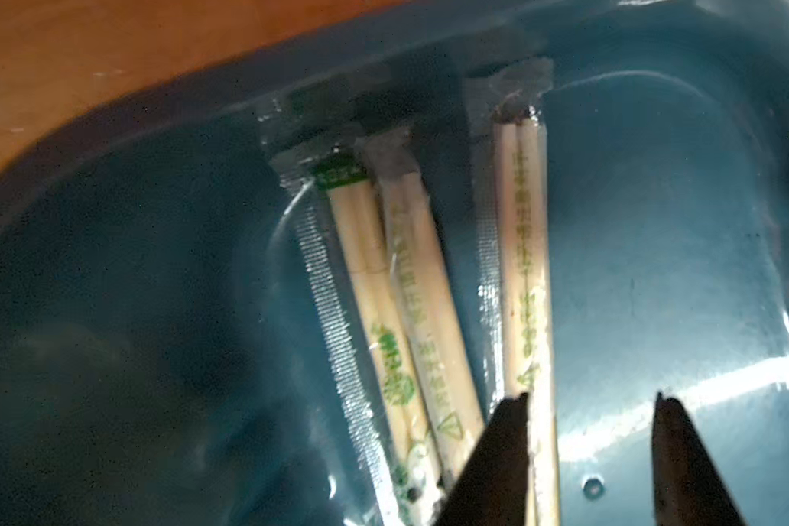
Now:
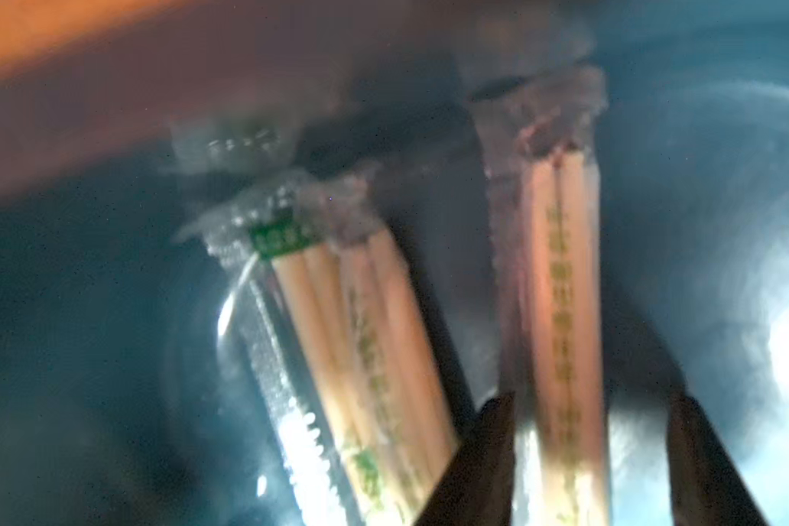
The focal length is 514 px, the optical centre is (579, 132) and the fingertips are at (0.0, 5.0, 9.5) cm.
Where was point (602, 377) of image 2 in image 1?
[548, 270]
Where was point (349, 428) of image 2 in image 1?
[378, 316]
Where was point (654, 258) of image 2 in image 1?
[584, 187]
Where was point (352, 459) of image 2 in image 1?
[378, 340]
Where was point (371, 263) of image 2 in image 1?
[404, 195]
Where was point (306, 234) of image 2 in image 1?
[356, 172]
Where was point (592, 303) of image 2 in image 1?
[542, 217]
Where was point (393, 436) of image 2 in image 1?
[414, 316]
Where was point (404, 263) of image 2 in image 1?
[426, 193]
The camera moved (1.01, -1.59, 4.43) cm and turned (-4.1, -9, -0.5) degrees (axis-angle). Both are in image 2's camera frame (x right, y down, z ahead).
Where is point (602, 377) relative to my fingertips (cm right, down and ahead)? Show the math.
In image 1: (548, 270)
Lens distortion: small
With the camera's turn undone = (548, 270) rotated by (4.1, 9, 0.5) degrees = (628, 232)
Disparity in y = 232 - 377 = -145 px
Pixels from centre = 232 - 132 = 100 px
Depth = (focal length · move down - pixels from centre · move ahead) / disparity = (514 · (-1.59) - 100 · 4.43) / (-145) = (-817.26 - 443) / (-145) = -1260.26 / (-145) = 8.7 cm
Right of the camera ≈ 0.4 cm
Down from the camera ≈ 3.9 cm
Offset = (right, down, depth) - fingertips = (0.4, 3.9, 8.7) - (0.0, 5.0, 9.5) = (0.4, -1.1, -0.8) cm
Would closing now pinch that exact spot? maybe
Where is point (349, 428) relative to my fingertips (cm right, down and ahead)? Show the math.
In image 1: (378, 316)
Lens distortion: small
With the camera's turn undone = (378, 316) rotated by (4.1, 9, 0.5) degrees = (468, 267)
Disparity in y = 267 - 428 = -161 px
Pixels from centre = 267 - 132 = 135 px
Depth = (focal length · move down - pixels from centre · move ahead) / disparity = (514 · (-1.59) - 135 · 4.43) / (-161) = (-817.26 - 598.05) / (-161) = -1415.31 / (-161) = 8.8 cm
Right of the camera ≈ -4.0 cm
Down from the camera ≈ 4.8 cm
Offset = (right, down, depth) - fingertips = (-4.0, 4.8, 8.8) - (0.0, 5.0, 9.5) = (-4.0, -0.2, -0.7) cm
Would closing now pinch that exact spot? maybe
